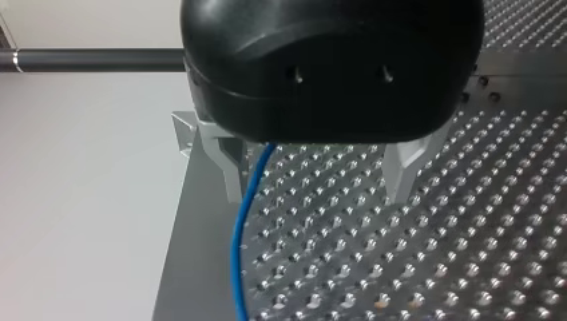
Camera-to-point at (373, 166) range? Relative to the camera, the point at (373, 166) sits at a depth of 32.6cm.
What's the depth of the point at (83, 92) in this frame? In this image, the depth of the point at (83, 92) is roughly 48.5cm.
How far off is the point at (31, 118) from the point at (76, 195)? distance from the point at (76, 195) to the point at (31, 118) is roughly 14.9cm
